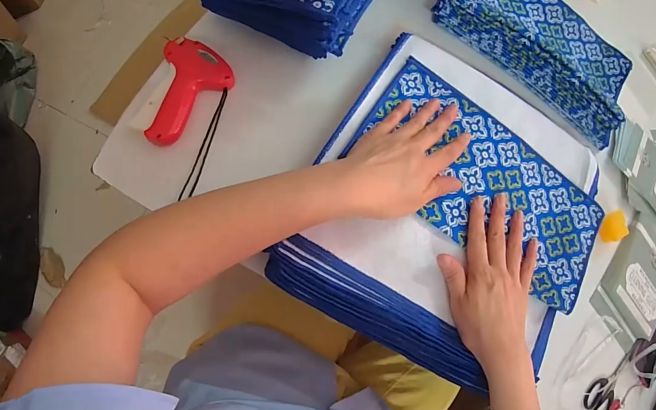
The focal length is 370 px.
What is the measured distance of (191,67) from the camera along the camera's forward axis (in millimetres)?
369

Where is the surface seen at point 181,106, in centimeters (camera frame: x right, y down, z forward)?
(-15.5, -10.8, 36.5)

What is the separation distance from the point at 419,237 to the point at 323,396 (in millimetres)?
216

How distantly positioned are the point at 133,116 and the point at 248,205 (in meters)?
0.208

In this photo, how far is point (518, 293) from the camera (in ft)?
1.040

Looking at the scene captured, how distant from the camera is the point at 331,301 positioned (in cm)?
32.0

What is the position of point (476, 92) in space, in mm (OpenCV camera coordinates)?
(167, -134, 391)

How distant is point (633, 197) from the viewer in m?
0.415

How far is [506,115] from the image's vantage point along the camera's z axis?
0.388 m

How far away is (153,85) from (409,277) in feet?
1.126

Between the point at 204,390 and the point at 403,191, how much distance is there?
0.304m

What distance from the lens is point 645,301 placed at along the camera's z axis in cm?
37.5

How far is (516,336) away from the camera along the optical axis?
0.281m

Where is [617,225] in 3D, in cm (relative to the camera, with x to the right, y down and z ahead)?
(38.9, 1.3, 39.0)

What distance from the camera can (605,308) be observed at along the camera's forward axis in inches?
14.82

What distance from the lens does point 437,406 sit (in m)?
0.490
